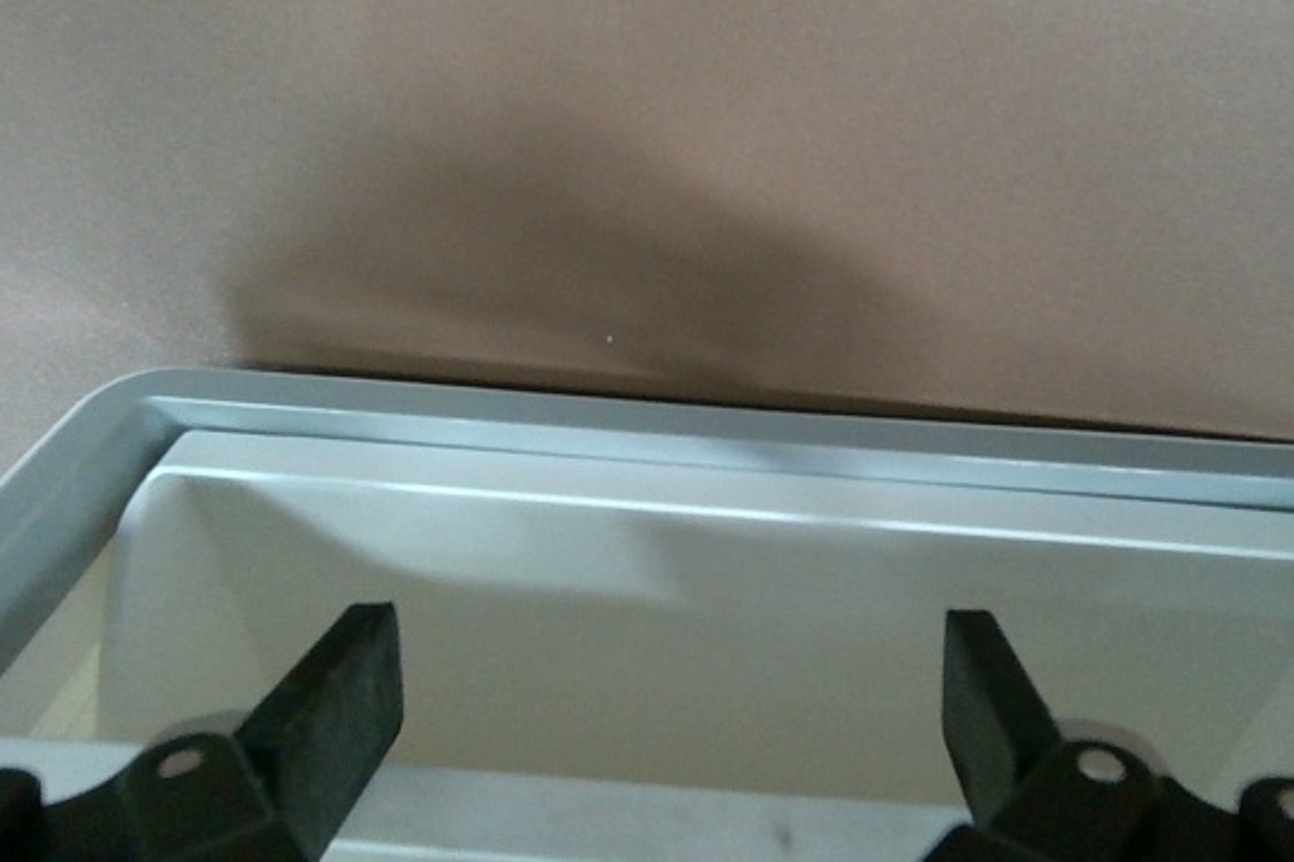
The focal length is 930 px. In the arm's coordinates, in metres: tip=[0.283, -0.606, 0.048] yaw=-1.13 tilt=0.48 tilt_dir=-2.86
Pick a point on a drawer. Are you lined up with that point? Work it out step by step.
Drawer: pixel (747, 541)
Where the gripper would land: (690, 545)
Error right in the image ≈ 0.012 m
Error up in the image ≈ 0.001 m
Image right, in the arm's axes = (cos(yaw), sin(yaw)) = (cos(-1.13), sin(-1.13)) = (0.427, -0.904)
Image up, in the arm's axes = (-sin(yaw), cos(yaw)) = (0.904, 0.427)
Move = error right × image right + error up × image up = 0.012 × (0.427, -0.904) + 0.001 × (0.904, 0.427) = (0.006, -0.010) m
Target = tip + move = (0.283, -0.606) + (0.006, -0.010) = (0.289, -0.616) m
Distance to move = √(0.006² + (-0.010)²) = 0.012 m
Lined up (within 0.02 m)? 0.012 < 0.02, so yes
